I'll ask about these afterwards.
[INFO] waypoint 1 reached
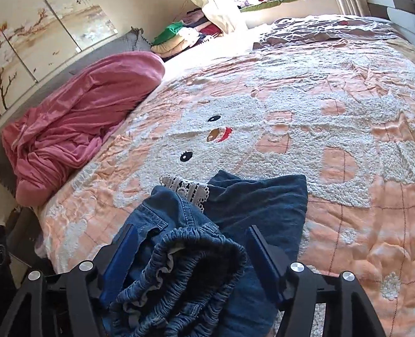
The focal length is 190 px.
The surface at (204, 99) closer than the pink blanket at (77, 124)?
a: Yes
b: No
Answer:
a
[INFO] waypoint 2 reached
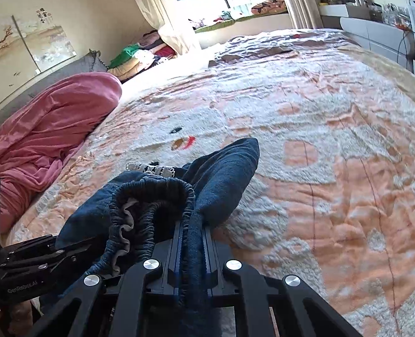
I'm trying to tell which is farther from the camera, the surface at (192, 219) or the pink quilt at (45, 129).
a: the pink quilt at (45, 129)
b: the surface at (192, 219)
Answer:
a
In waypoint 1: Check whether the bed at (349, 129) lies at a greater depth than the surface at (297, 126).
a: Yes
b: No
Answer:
b
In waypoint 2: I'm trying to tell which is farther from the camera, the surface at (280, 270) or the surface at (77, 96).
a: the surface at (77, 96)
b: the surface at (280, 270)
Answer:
a
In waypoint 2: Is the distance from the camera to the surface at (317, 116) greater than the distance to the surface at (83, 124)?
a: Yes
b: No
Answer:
b
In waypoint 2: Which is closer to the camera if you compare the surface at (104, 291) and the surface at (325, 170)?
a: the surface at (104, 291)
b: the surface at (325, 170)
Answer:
a
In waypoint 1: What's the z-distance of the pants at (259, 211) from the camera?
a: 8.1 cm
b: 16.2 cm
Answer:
b
